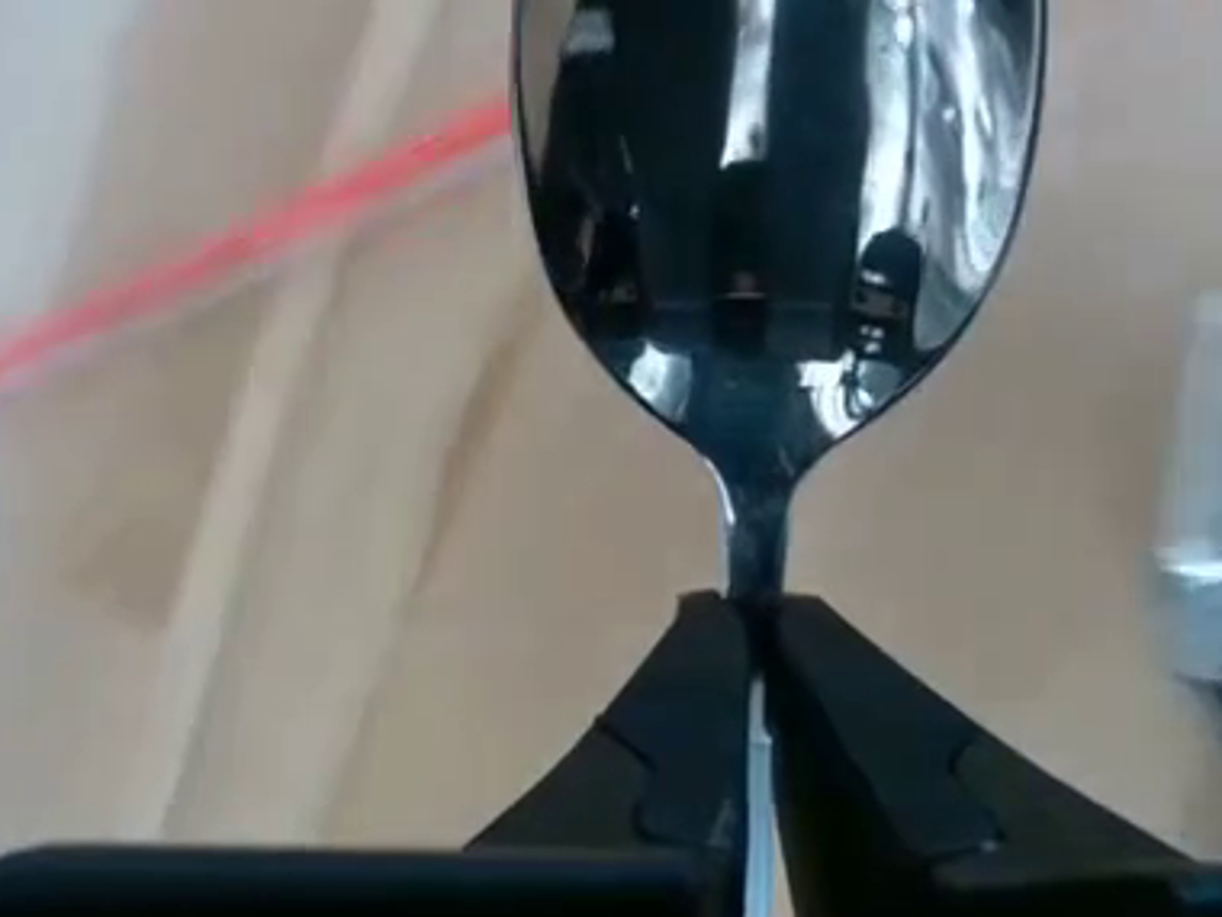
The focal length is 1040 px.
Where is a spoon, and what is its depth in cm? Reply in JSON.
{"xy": [783, 24], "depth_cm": 8.9}
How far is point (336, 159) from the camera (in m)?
0.18
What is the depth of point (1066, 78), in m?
0.14
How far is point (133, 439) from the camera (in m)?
0.20
